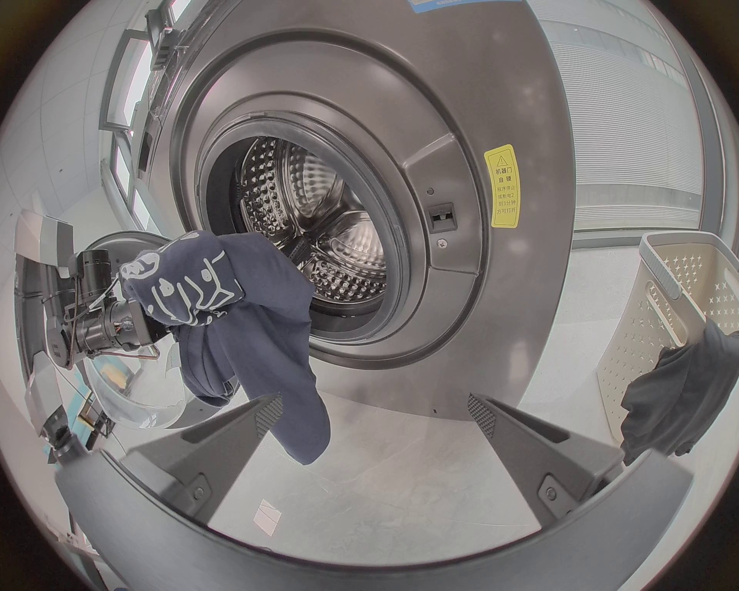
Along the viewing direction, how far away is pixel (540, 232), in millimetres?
About 110 millimetres from the camera.
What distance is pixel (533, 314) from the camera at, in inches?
The depth is 6.1 inches.
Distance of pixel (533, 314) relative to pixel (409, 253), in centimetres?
Around 13.2 centimetres, point to point.
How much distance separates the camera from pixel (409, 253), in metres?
It's 0.171 metres away.
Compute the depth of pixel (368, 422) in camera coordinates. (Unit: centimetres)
48.0 centimetres, roughly.
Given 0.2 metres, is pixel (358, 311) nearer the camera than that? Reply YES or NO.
NO
